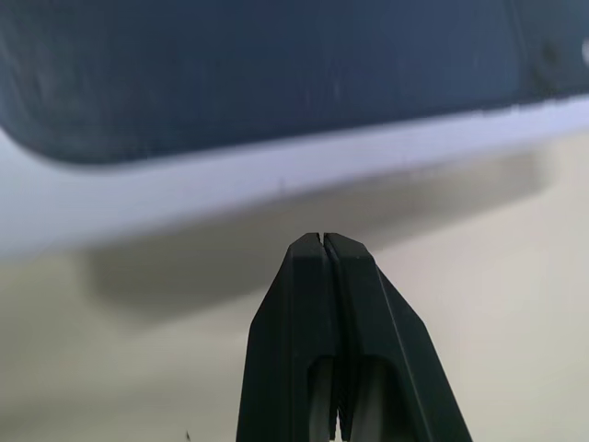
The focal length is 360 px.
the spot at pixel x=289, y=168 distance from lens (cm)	8.1
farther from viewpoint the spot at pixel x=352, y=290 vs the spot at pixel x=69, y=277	spot at pixel x=69, y=277
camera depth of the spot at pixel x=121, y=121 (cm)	7.4
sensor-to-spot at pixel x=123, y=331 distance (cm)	10.0
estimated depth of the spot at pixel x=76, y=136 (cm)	7.1
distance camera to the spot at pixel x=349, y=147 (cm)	8.6
